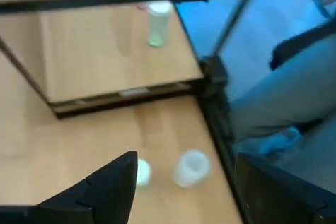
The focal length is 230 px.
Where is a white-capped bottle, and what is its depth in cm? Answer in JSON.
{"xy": [144, 173], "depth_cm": 23.3}
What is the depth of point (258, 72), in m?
1.525
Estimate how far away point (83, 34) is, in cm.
32.0
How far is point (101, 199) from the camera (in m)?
0.064
